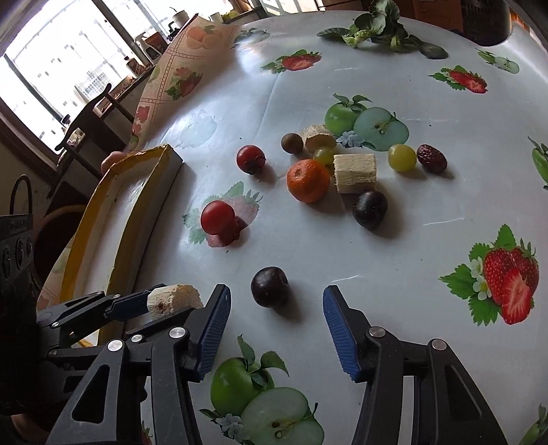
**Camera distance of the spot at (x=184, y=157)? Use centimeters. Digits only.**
31.2

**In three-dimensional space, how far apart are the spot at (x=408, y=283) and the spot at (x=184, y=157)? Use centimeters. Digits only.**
32.7

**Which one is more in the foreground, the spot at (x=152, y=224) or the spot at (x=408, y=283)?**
spot at (x=408, y=283)

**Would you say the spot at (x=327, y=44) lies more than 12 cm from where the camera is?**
Yep

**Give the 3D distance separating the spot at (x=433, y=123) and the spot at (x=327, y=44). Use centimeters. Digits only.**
23.5

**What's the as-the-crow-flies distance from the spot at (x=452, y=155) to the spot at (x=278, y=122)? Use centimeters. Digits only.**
19.7

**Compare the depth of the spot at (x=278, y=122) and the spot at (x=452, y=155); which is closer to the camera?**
spot at (x=452, y=155)

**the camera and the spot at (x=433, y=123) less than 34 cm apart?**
Yep

